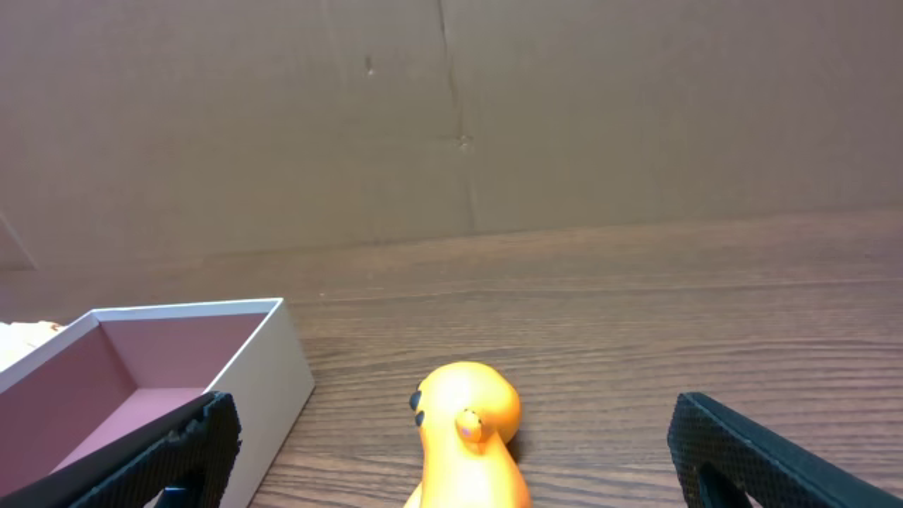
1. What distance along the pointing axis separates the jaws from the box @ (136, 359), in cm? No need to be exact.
About 26 centimetres, forward only.
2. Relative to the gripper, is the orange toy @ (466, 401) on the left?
no
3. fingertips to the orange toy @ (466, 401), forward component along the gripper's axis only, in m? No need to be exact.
Looks like 0.14 metres.
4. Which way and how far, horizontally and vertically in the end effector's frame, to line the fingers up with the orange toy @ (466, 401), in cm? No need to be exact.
The gripper should go 1 centimetre to the right and 13 centimetres down.
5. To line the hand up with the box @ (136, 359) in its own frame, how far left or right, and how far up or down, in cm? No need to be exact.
Aligning the claw with the box @ (136, 359) in the gripper's frame takes 28 centimetres to the left and 19 centimetres down.
